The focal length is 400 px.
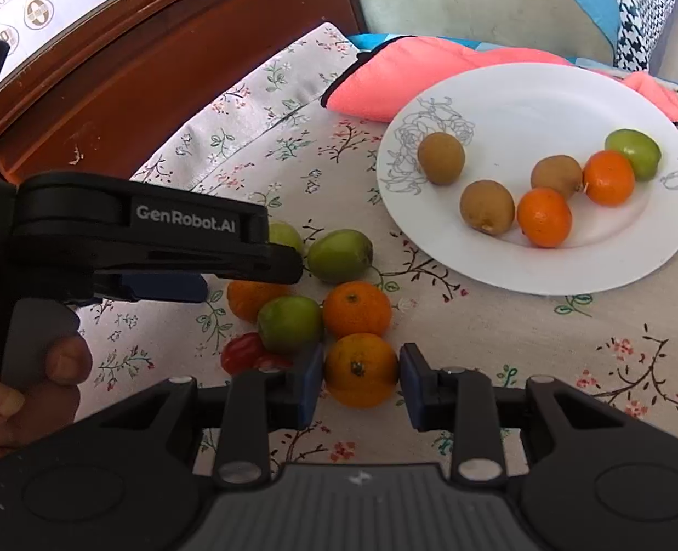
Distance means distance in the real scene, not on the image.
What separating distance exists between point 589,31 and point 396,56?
201mm

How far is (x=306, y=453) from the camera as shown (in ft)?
0.565

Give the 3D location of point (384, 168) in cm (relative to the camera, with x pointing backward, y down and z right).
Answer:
(-24.2, -6.5, 2.8)

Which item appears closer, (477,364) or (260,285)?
(477,364)

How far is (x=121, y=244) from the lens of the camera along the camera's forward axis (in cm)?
10.0

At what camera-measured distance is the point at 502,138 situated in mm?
242

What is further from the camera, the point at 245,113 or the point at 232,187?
the point at 245,113

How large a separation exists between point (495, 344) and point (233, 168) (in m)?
0.258

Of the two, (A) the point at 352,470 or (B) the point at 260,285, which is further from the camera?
(B) the point at 260,285

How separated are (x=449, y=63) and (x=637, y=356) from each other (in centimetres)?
26.0

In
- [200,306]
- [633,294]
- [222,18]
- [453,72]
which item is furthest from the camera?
[222,18]

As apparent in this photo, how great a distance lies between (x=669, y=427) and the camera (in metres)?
0.121

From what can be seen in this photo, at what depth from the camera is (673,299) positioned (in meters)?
0.151

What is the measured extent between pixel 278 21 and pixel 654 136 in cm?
37.8

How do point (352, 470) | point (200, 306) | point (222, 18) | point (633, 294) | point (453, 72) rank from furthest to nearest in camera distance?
point (222, 18) → point (453, 72) → point (200, 306) → point (633, 294) → point (352, 470)

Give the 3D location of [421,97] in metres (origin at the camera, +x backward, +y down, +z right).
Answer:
(-0.273, -0.129, 0.059)

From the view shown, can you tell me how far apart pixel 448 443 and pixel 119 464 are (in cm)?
13.4

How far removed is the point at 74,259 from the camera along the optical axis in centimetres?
10.5

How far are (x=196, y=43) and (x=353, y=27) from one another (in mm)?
223

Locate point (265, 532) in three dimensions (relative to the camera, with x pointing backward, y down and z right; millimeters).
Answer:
(-46, 34, -10)

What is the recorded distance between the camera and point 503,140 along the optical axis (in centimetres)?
24.1

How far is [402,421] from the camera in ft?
0.549

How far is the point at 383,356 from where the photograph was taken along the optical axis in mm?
135
